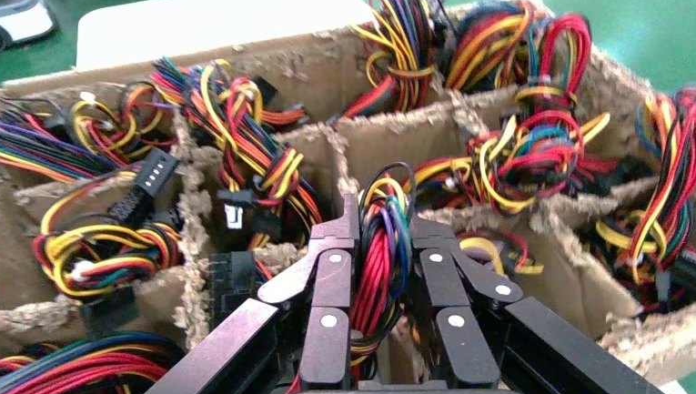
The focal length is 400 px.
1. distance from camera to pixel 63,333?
7.4 in.
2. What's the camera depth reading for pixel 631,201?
9.1 in.
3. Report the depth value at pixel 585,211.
8.7 in.
